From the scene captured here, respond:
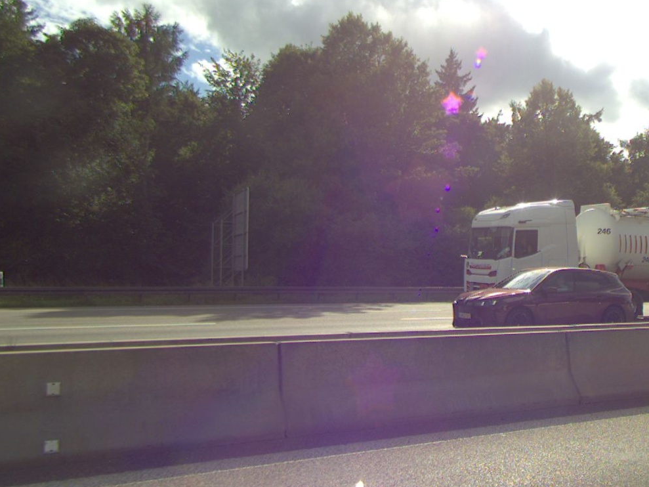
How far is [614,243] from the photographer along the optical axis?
68.7ft

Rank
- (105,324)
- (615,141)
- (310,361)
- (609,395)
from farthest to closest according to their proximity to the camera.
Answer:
1. (615,141)
2. (105,324)
3. (609,395)
4. (310,361)

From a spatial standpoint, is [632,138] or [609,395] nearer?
[609,395]

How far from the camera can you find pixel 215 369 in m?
5.77

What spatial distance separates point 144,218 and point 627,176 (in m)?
42.5

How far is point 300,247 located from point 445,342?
3043 cm

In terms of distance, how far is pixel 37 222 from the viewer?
4168 cm

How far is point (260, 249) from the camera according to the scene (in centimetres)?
3590

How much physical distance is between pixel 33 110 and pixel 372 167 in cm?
2028

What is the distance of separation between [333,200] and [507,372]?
115 ft

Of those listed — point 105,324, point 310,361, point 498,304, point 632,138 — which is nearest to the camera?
point 310,361

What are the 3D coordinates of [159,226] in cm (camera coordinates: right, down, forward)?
(-1084, -105, 4582)

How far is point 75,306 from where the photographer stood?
24.0 meters

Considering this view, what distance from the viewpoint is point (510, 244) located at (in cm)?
1934

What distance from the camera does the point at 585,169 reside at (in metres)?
46.6

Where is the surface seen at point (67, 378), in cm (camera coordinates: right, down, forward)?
(-198, 102, 540)

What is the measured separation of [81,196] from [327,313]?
2776cm

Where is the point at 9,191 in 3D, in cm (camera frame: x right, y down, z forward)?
(-1751, -278, 3986)

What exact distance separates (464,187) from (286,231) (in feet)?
74.7

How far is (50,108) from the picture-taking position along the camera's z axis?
4104cm

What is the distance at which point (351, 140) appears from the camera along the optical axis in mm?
41863

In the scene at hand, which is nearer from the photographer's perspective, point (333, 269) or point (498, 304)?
point (498, 304)

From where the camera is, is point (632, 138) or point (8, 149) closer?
point (8, 149)
